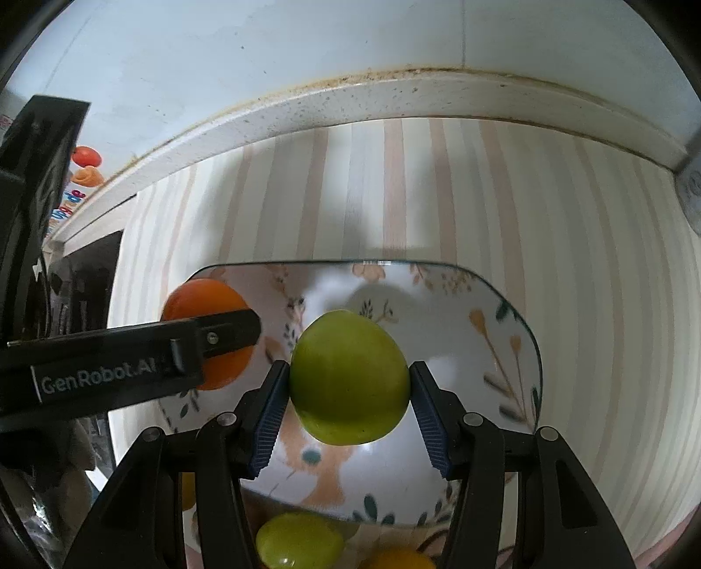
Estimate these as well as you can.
To bring the orange at pixel (198,297) to the green apple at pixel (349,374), is the motion to the right or to the left in the image?
right
Which way, left or right, should the plate at pixel (444,314) be dragged across the image to reach the orange at pixel (198,297)?
left
does moving the green apple to the plate at pixel (444,314) mean bringing it closer to the camera or farther from the camera?
farther
Is the width of the green apple shorter than 4 in? (Y/N)
Y.
